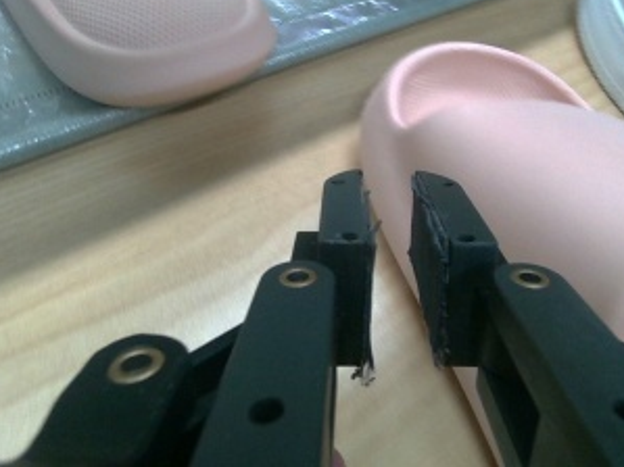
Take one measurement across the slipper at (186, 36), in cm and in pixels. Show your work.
True span ≈ 9.2 cm
Endpoints: (26, 36), (274, 36)
Span in the image = 274 − 26 = 248 px
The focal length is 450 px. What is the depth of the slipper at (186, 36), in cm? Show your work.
Distance from the camera = focal length × true span ÷ span in the image = 450 × 9.2 ÷ 248 = 16.7 cm
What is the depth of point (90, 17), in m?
0.159
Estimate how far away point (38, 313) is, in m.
0.137
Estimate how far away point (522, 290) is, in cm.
7.2
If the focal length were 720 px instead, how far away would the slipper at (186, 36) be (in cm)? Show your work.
Distance from the camera = focal length × true span ÷ span in the image = 720 × 9.2 ÷ 248 = 26.7 cm
